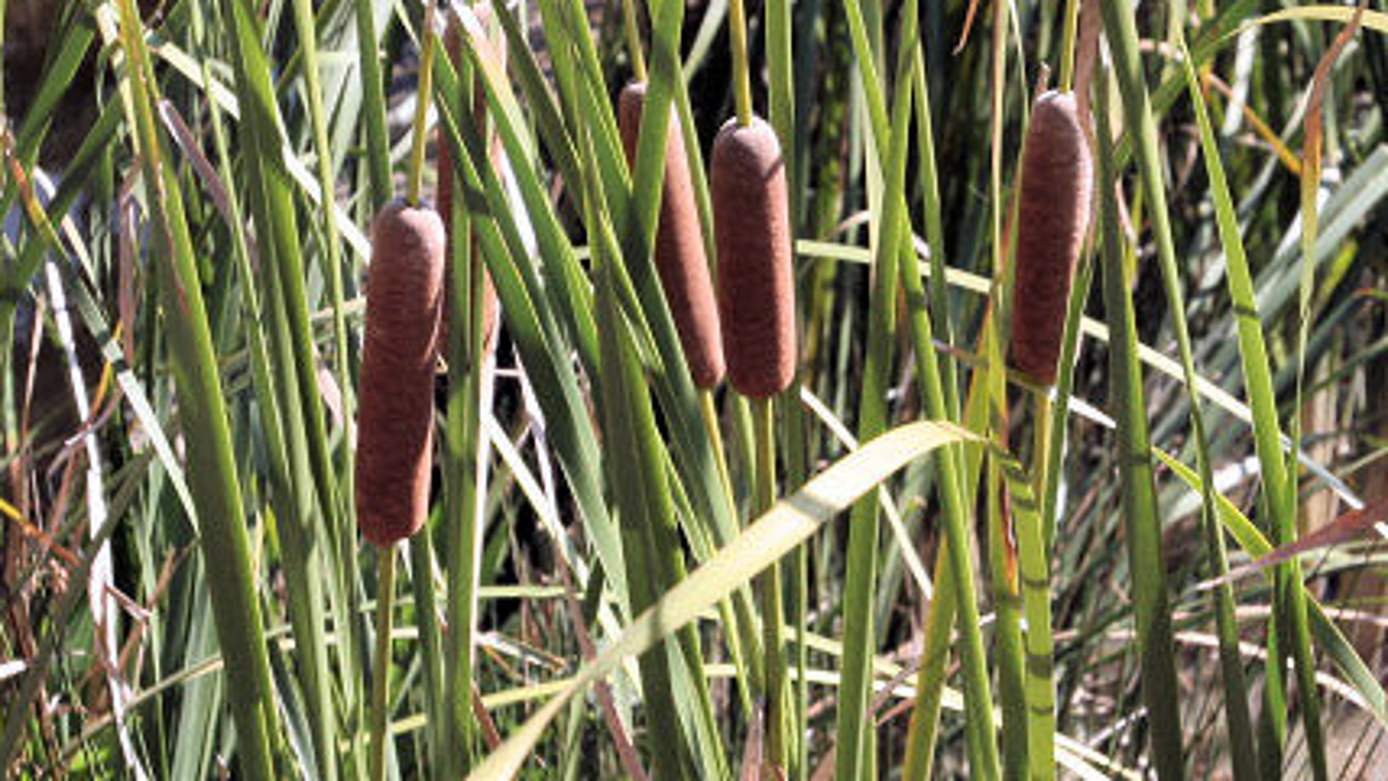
The z-distance from the camera to the surface at (750, 231) is 1.44 meters.
The distance from the surface at (397, 296) to the cylindrical brown spike located at (449, 173) is 0.19 meters.
The cylindrical brown spike located at (449, 173) sits 1.56 meters from the camera.
In this image, the depth of the surface at (196, 380) is roughly 1.45 meters.
